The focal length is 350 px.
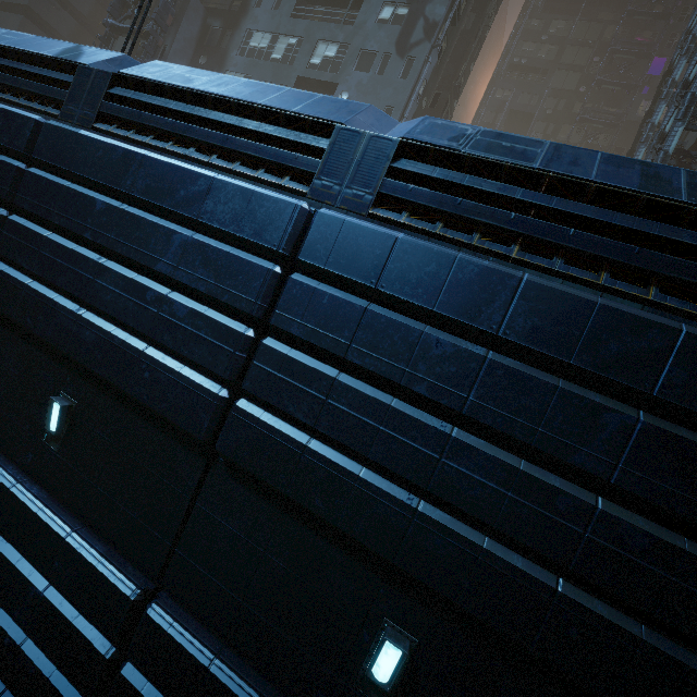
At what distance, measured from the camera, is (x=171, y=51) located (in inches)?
918

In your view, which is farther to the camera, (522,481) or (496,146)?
(496,146)

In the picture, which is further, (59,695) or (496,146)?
(59,695)

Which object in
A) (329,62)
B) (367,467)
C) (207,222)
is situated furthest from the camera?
(329,62)

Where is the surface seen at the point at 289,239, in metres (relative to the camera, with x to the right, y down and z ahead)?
(-0.81, -1.49, 4.73)

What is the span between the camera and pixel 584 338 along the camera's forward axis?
3.59m

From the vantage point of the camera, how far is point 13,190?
661 cm

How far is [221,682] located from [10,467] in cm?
518

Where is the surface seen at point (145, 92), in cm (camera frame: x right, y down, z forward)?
(-385, -486, 660)

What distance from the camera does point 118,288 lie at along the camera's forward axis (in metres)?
5.54

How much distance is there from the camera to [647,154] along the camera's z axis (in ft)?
63.9

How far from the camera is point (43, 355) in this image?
6211 mm

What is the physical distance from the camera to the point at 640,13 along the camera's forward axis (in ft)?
124

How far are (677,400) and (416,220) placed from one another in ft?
11.2

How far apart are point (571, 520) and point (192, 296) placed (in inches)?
220

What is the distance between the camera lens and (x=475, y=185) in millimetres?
4492

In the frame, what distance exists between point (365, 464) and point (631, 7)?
200 ft

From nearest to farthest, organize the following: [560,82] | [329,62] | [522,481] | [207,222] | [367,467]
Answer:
1. [522,481]
2. [367,467]
3. [207,222]
4. [329,62]
5. [560,82]

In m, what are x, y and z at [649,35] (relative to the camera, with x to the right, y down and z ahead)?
(33.24, -34.56, 38.47)

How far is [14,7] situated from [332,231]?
50762 millimetres

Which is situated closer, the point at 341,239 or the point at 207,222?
the point at 341,239

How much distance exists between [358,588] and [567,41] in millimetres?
59014

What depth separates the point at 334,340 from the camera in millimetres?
4387
